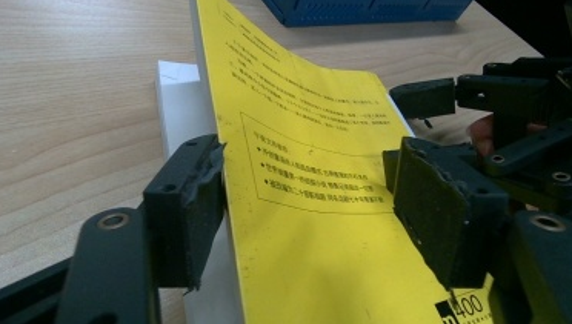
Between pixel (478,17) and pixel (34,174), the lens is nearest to pixel (34,174).
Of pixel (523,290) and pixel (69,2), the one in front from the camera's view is pixel (523,290).
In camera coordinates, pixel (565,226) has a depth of 6.6 cm.
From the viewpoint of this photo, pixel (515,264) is 6.6 cm away.
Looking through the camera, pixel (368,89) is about 21.1 cm away.
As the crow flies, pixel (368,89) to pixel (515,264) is 16.0 cm.
